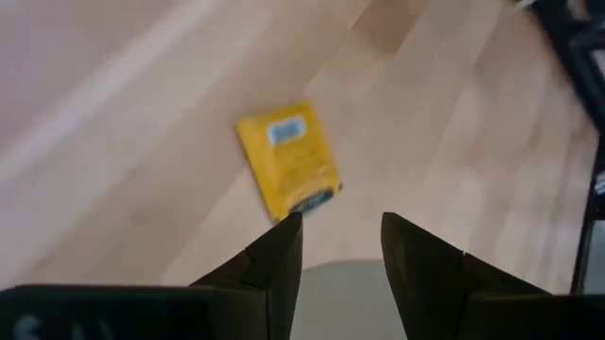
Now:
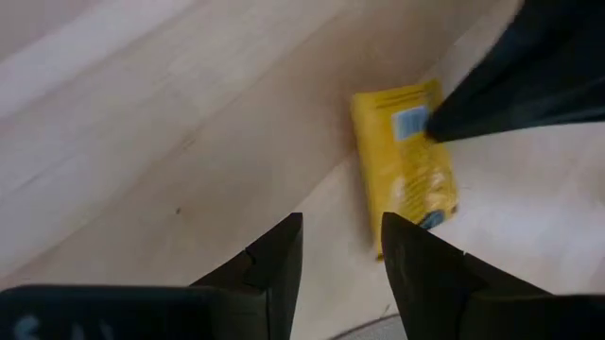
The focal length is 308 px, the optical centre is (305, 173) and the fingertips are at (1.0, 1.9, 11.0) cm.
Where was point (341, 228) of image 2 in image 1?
[254, 211]
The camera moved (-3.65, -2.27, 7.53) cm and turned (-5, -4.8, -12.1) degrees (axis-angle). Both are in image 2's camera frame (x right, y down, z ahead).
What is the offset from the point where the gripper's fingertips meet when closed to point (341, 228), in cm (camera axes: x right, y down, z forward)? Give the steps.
Match in image 1: (254, 211)
Lens distortion: small
Without the rotation = (254, 211) rotated by (5, 4.8, 12.1) degrees = (276, 175)
Shift in x = 276 − 341 = -65 px
Pixels from centre = 276 − 305 = -29 px
Depth = (focal length × move right − pixels from centre × move ahead) / shift = (308 × (-3.65) − (-29) × 7.53) / (-65) = (-1124.2 − (-218.37)) / (-65) = -905.83 / (-65) = 13.9 cm
Right of the camera = (x − centre x) × depth / focal length = (341 − 305) × 13.9 / 308 = 1.6 cm
Down from the camera = (y − centre y) × depth / focal length = (228 − 173) × 13.9 / 308 = 2.5 cm
Offset = (right, down, depth) − fingertips = (1.6, 2.5, 13.9) − (1.0, 1.9, 11.0) = (0.6, 0.6, 2.9) cm
Between the fingers? no
